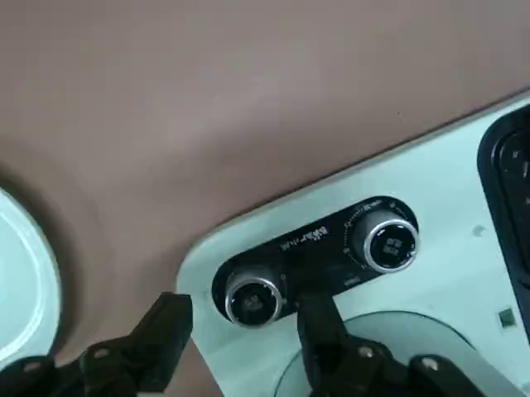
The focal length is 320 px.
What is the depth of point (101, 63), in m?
0.221
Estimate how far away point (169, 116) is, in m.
0.230
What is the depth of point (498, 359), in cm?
21.2
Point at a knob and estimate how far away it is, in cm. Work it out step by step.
Position in the image: (385, 237)
Edges: (358, 223), (412, 259)
Span in pixels = sqrt((412 - 358)^2 + (259 - 223)^2) = 65 px
True span ≈ 3.4 cm
Depth = focal length * true span / span in pixels = 320 * 3.4 / 65 = 16.7 cm
